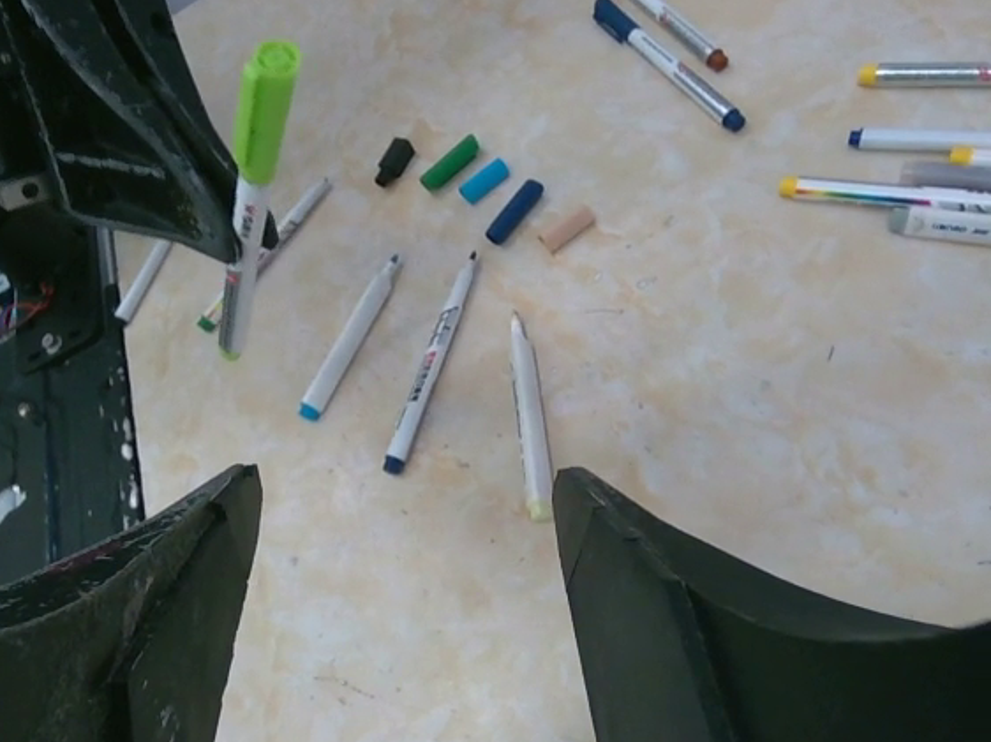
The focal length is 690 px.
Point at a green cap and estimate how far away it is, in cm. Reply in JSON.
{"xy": [272, 71], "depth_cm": 17.4}
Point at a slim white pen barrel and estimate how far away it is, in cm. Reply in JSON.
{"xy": [526, 379], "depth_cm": 34.5}
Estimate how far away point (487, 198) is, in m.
0.415
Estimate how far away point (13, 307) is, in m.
0.524
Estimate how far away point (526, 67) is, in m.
0.450
